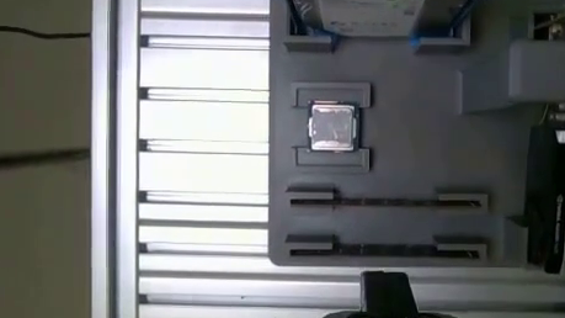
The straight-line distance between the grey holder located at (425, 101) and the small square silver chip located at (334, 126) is 7 centimetres.
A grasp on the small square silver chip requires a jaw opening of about 4 centimetres.
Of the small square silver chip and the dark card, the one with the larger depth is the small square silver chip.
